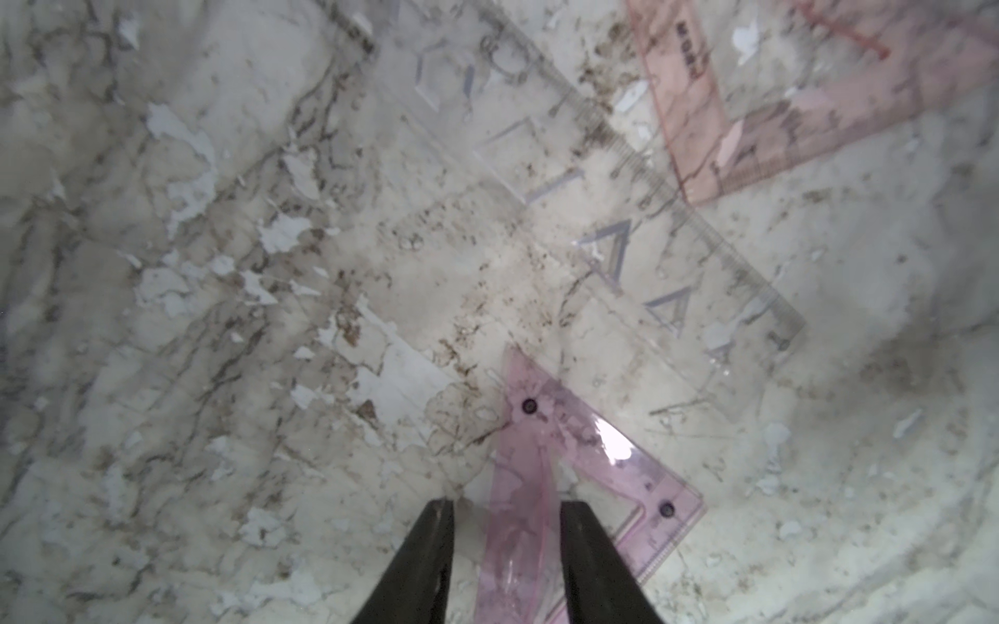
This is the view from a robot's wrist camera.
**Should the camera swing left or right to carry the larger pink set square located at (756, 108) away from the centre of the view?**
left

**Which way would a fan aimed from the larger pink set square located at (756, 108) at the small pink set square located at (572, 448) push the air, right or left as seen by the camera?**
left

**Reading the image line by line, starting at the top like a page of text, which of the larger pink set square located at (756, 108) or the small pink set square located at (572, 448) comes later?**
the small pink set square

